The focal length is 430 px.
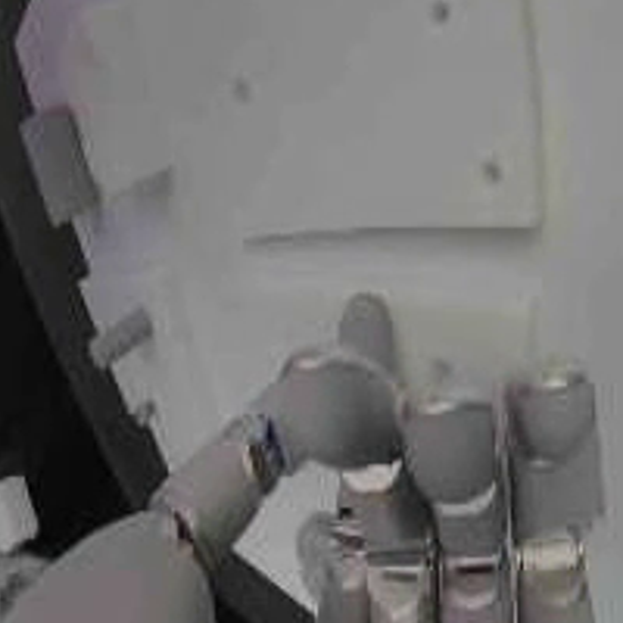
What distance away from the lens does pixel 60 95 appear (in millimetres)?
243

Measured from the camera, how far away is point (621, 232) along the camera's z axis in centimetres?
8.3

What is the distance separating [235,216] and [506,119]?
0.103 meters

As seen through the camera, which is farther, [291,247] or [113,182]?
[113,182]

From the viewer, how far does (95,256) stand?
0.964ft

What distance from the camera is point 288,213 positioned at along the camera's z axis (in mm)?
143

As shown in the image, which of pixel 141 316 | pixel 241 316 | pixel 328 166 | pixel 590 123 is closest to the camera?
pixel 590 123

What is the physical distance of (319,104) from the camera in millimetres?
120

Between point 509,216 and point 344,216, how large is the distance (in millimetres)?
49

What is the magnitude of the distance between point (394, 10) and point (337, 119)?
0.096ft

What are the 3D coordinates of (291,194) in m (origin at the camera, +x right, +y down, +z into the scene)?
(-0.006, -0.031, 0.139)

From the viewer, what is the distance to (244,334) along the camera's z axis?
190 millimetres

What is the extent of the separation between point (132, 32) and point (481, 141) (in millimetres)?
152

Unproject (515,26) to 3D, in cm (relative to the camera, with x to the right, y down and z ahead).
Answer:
(4.2, -5.0, 7.9)

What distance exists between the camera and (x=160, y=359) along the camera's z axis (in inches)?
10.08

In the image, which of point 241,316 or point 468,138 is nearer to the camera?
point 468,138

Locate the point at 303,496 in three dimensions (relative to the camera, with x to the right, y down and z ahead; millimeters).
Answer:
(-4, 79, 217)

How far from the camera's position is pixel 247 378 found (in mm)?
201

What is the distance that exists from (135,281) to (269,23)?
0.161m

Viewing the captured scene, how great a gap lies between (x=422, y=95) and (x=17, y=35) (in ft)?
1.193

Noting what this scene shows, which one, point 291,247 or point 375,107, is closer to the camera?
point 375,107

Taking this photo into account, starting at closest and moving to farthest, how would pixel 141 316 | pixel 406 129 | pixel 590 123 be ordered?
pixel 590 123
pixel 406 129
pixel 141 316

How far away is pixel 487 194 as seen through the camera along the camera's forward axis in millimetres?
96
